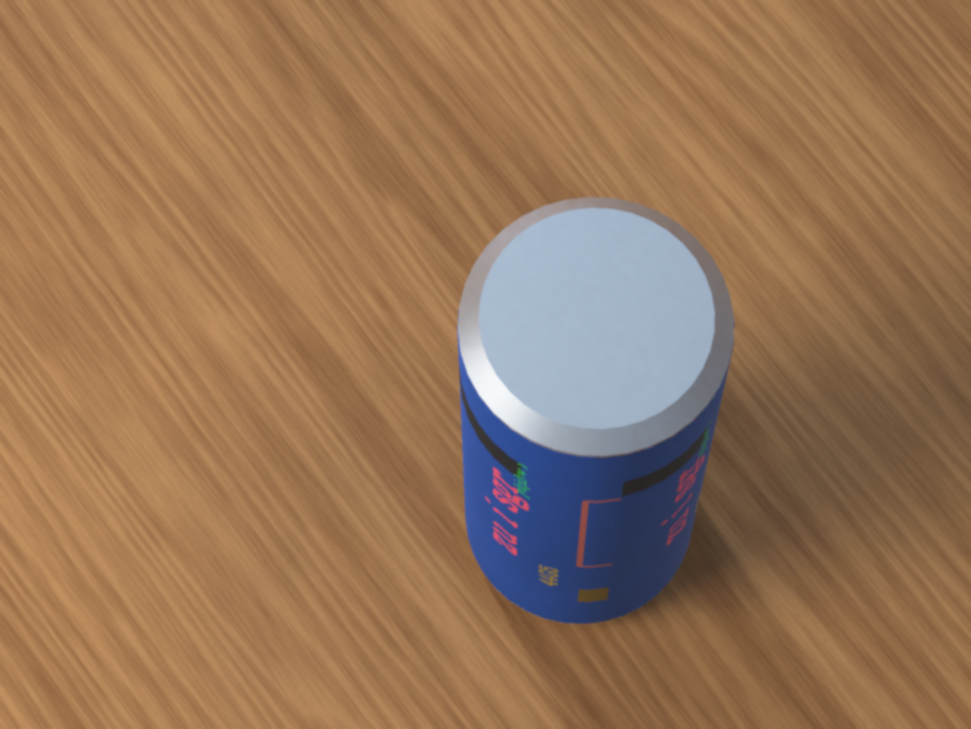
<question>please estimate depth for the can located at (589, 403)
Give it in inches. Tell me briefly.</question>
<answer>Maybe 20.7 inches.</answer>
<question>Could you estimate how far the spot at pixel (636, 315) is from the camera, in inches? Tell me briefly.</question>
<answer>Depth: 20.9 inches.</answer>
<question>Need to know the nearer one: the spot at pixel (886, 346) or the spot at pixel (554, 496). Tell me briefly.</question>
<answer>The spot at pixel (554, 496).</answer>
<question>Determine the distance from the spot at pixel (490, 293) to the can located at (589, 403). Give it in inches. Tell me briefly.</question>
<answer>Looks like 1.1 inches.</answer>
